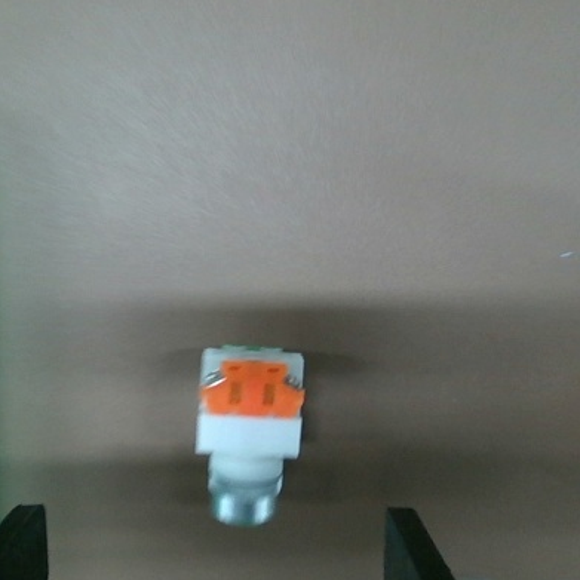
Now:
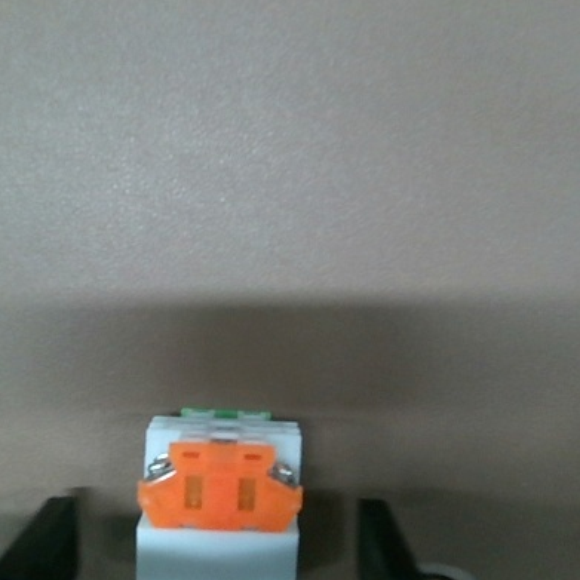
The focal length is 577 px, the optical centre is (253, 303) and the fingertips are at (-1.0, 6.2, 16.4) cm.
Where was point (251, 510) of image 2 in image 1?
[271, 404]
